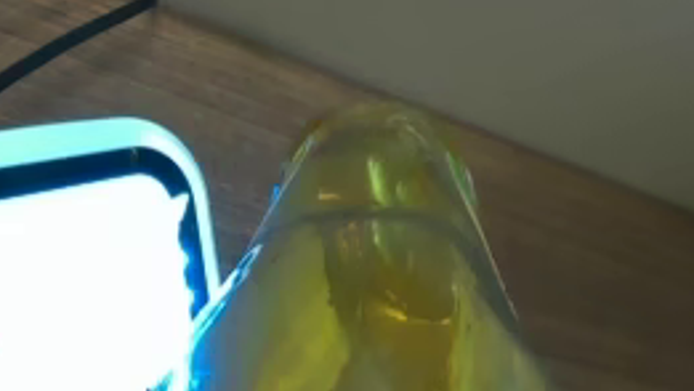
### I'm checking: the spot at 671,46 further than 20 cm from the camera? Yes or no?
yes

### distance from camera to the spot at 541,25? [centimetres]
around 38 cm

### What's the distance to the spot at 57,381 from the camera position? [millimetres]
around 188 mm

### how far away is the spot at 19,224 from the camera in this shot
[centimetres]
around 18 cm

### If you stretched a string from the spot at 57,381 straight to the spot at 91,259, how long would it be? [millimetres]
around 27 mm

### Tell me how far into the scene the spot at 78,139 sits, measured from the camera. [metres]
around 0.20 m

